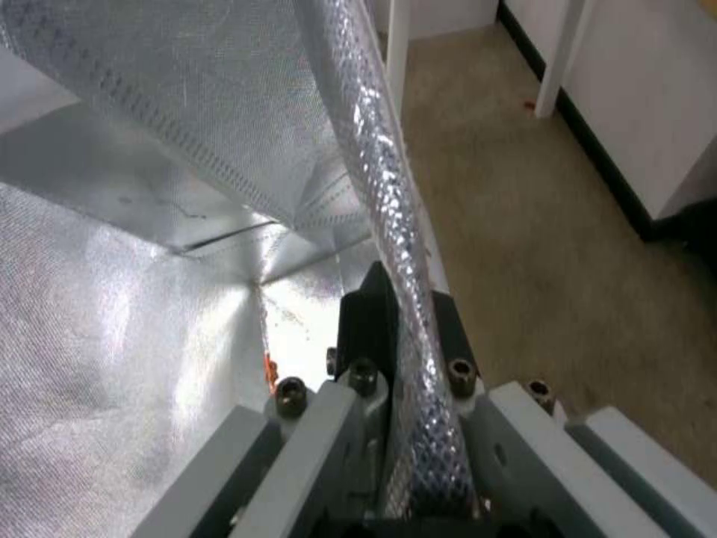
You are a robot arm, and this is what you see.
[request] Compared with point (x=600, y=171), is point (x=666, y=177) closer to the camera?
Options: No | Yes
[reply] Yes
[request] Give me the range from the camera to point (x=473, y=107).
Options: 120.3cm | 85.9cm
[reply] 120.3cm
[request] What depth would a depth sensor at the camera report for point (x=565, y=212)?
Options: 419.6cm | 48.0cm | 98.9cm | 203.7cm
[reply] 98.9cm
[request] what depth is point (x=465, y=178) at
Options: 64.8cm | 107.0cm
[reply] 107.0cm
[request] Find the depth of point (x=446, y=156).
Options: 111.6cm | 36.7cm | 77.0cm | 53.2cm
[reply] 111.6cm
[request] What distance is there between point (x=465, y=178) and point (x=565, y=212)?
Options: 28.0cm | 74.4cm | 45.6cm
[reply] 28.0cm
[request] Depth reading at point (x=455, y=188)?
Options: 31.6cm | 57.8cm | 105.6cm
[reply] 105.6cm
